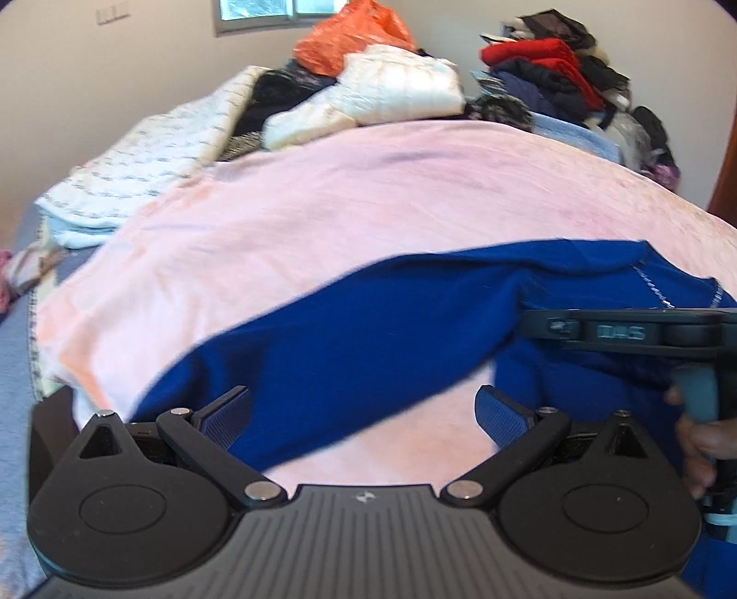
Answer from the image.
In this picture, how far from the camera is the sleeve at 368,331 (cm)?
About 25.4cm.
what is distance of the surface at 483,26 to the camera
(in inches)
The camera is 71.4in from the surface at 483,26.
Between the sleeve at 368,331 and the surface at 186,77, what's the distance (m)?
Somewhere around 1.984m.
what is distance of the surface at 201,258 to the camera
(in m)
Roughly 0.302m from the viewpoint.
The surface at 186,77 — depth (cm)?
I'd say 140.5cm.
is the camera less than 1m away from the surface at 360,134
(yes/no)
Yes
